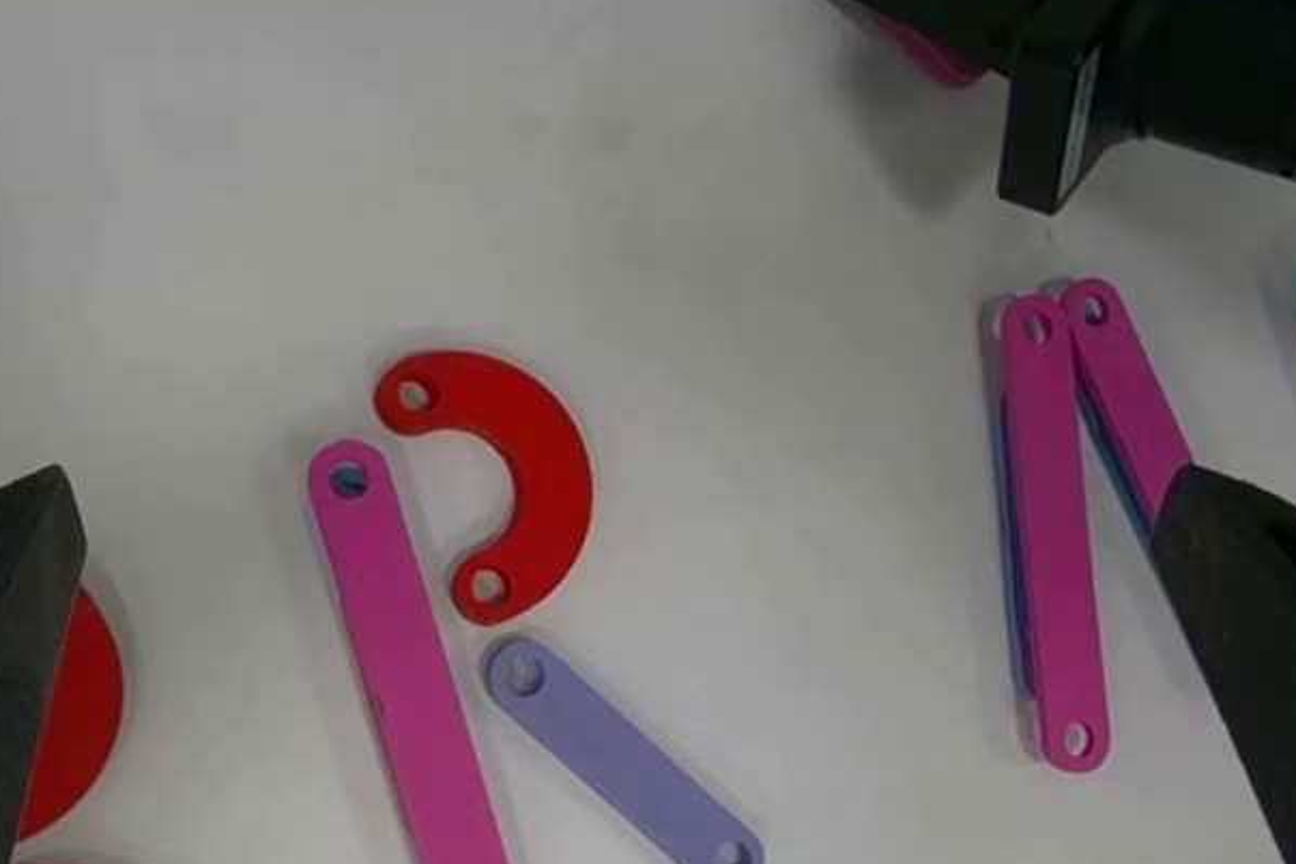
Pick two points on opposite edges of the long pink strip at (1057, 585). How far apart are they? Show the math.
Real size ≈ 13.0 cm
Opposite edges: (1026, 297), (1077, 770)
Apparent size = √((1077 − 1026)² + (770 − 297)²) = 476 px
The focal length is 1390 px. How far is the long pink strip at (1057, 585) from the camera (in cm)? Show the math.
Depth = focal length × real size / apparent size = 1390 × 13.0 / 476 = 38.0 cm
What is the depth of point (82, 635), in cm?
31.5
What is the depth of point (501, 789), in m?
0.342
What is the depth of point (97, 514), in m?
0.325
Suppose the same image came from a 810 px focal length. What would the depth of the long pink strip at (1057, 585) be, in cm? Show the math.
Depth = focal length × real size / apparent size = 810 × 13.0 / 476 = 22.1 cm
